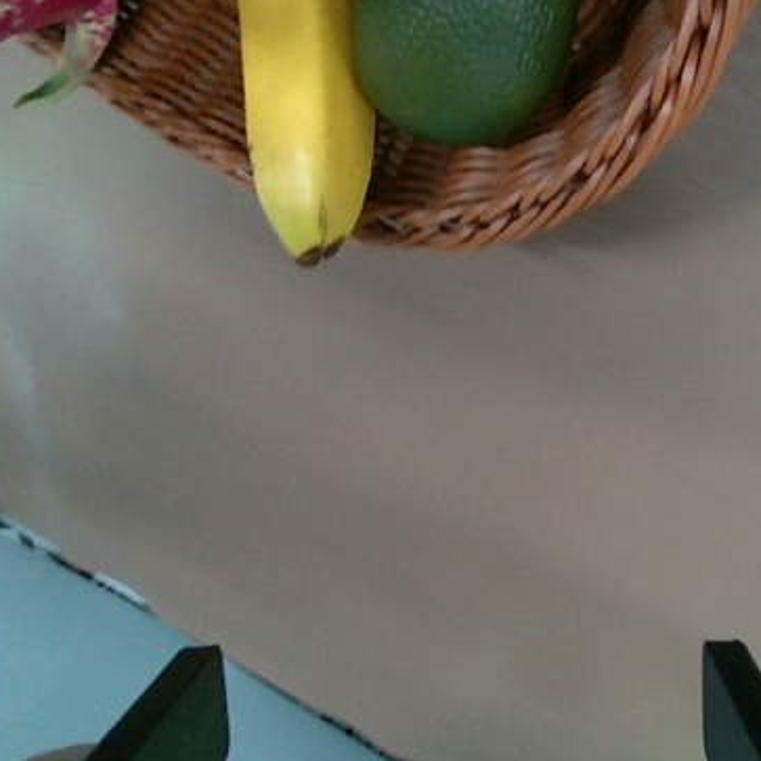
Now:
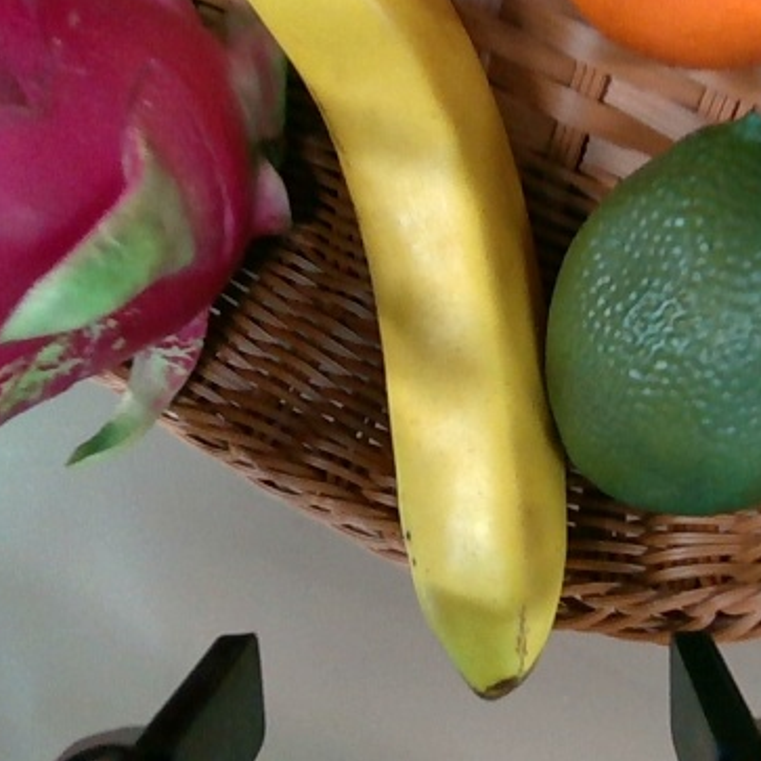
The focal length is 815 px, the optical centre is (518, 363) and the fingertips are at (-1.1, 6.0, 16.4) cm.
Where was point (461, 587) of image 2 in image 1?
[283, 181]
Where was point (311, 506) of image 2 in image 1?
[204, 156]
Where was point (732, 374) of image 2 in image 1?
[461, 26]
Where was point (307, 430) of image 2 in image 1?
[204, 101]
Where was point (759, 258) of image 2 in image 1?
out of view
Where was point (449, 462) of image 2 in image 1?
[278, 92]
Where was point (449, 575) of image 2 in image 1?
[276, 172]
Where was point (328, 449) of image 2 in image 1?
[220, 116]
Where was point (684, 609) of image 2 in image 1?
[454, 219]
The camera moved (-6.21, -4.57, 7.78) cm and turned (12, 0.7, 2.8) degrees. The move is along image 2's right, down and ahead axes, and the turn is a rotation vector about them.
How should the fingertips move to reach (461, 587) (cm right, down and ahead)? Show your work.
Match in image 1: (283, 181)
Lens distortion: small
Without the rotation = (283, 181) rotated by (-12, -0.7, -2.8) degrees = (273, 366)
Shift in y = 366 − 587 = -221 px
Pixels from centre = 366 − 363 = 3 px
Depth = (focal length × move down − pixels from centre × move ahead) ÷ shift = (815 × (-4.57) − 3 × 7.78) ÷ (-221) = (-3724.55 − 23.34) ÷ (-221) = -3747.89 ÷ (-221) = 17.0 cm
Right of the camera = (x − centre x) × depth ÷ focal length = (461 − 518) × 17.0 ÷ 815 = -1.2 cm
Down from the camera = (y − centre y) × depth ÷ focal length = (587 − 363) × 17.0 ÷ 815 = 4.7 cm
From the fingertips = (right, down, depth) − fingertips = (-1.2, 4.7, 17.0) − (-1.1, 6.0, 16.4) = (-0.1, -1.3, 0.6) cm
Would the fingertips close on that exact spot? maybe
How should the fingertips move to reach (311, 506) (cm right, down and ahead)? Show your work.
Match in image 1: (204, 156)
Lens distortion: small
Without the rotation = (204, 156) rotated by (-12, -0.7, -2.8) degrees = (196, 346)
Shift in y = 346 − 506 = -160 px
Pixels from centre = 346 − 363 = -17 px
Depth = (focal length × move down − pixels from centre × move ahead) ÷ shift = (815 × (-4.57) − (-17) × 7.78) ÷ (-160) = (-3724.55 − (-132.26)) ÷ (-160) = -3592.29 ÷ (-160) = 22.5 cm
Right of the camera = (x − centre x) × depth ÷ focal length = (311 − 518) × 22.5 ÷ 815 = -5.7 cm
Down from the camera = (y − centre y) × depth ÷ focal length = (506 − 363) × 22.5 ÷ 815 = 3.9 cm
From the fingertips = (right, down, depth) − fingertips = (-5.7, 3.9, 22.5) − (-1.1, 6.0, 16.4) = (-4.6, -2.1, 6.1) cm
Would the fingertips close on that exact spot? no
